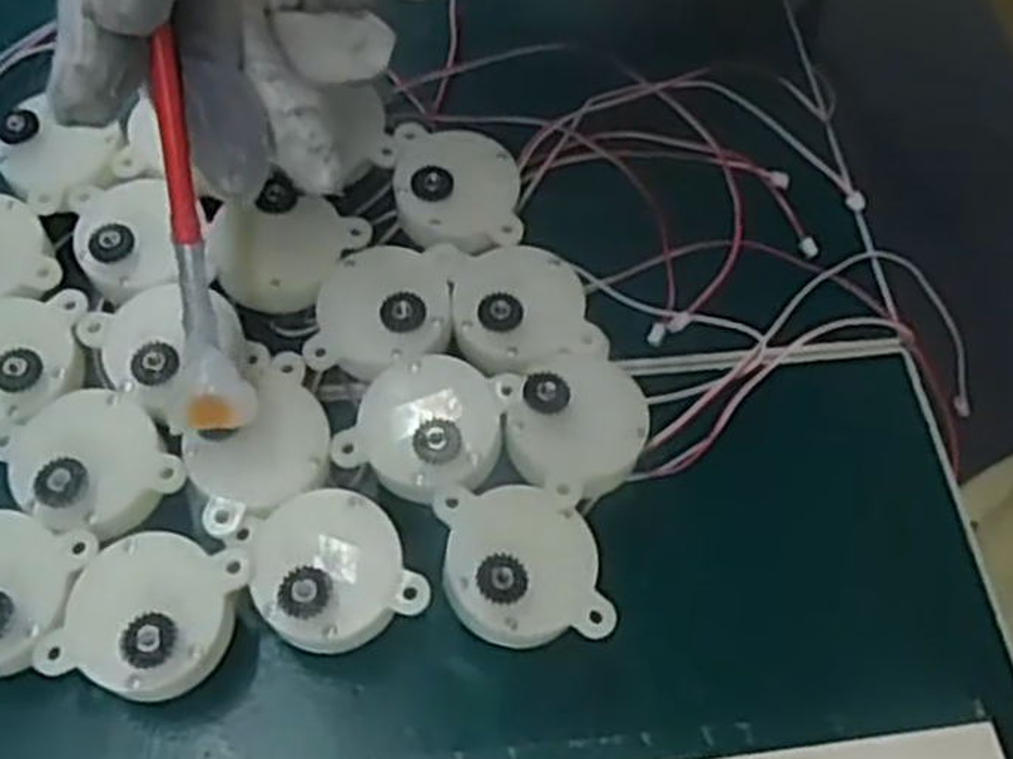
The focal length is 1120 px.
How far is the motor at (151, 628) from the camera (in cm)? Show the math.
Edge pixels: (69, 591), (230, 644)
Physical size ≈ 3.6 cm
Apparent size = √((230 − 69)² + (644 − 591)²) = 169 px
Distance = focal length × physical size / apparent size = 1120 × 3.6 / 169 = 23.9 cm
